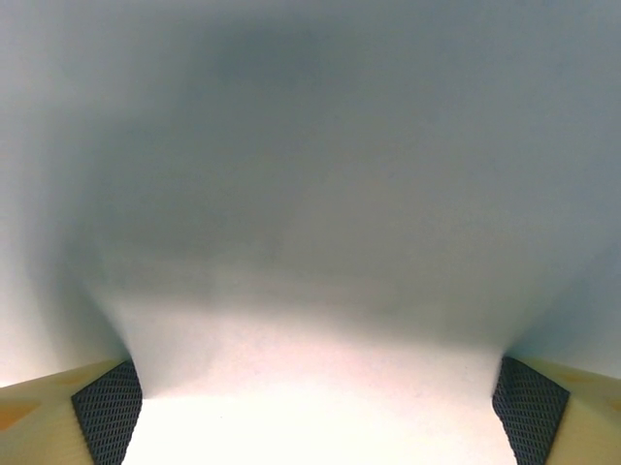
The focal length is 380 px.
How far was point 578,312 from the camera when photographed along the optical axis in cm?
8.3

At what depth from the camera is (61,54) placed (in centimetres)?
6.2

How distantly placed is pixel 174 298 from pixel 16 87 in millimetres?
48

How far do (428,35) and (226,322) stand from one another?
0.225 ft

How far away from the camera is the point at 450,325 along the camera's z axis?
8.5 cm

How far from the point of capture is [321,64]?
2.47 inches

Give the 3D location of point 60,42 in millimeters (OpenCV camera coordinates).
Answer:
(-41, -32, 62)

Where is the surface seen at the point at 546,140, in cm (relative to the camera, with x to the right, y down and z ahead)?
(4.2, -1.7, 6.7)

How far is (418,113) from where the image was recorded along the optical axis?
66 mm

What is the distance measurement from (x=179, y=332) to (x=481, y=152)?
0.074 m

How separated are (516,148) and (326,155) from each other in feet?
0.113

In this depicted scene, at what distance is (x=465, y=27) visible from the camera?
0.197 feet

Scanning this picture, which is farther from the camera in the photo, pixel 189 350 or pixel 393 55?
pixel 189 350

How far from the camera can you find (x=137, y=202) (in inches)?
2.89

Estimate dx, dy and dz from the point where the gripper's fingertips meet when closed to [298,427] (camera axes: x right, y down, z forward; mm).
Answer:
(-5, 16, 6)

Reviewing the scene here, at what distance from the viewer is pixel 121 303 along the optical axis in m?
0.083

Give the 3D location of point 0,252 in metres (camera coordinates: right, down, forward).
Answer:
(-0.065, 0.003, 0.078)

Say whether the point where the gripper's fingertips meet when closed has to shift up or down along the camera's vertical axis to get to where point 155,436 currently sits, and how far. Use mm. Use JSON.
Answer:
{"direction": "down", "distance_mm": 19}

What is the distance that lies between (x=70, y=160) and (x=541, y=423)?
0.105 meters

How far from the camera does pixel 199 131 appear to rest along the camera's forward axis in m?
0.068

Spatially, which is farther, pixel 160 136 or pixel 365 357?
pixel 365 357

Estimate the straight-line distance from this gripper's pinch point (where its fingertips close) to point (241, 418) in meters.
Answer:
0.024

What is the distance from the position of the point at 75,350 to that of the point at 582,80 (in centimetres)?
11.7

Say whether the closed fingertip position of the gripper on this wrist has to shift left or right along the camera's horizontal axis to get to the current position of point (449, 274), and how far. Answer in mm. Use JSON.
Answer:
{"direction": "right", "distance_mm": 27}

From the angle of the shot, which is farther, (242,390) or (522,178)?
(242,390)
